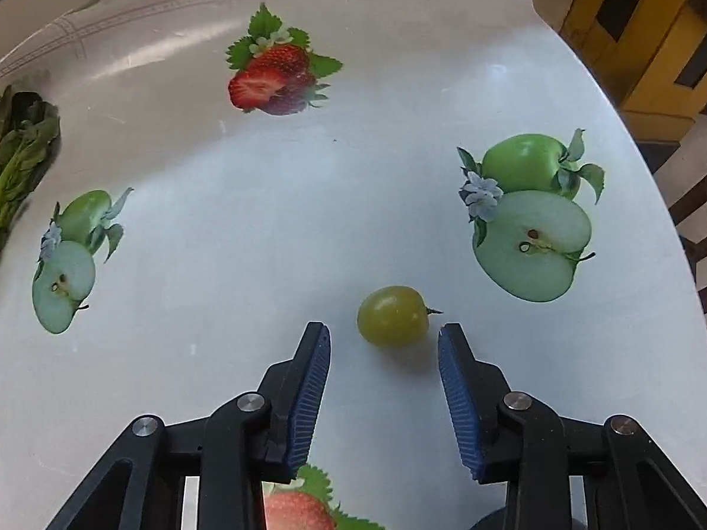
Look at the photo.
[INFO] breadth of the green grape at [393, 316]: 2.8 cm.
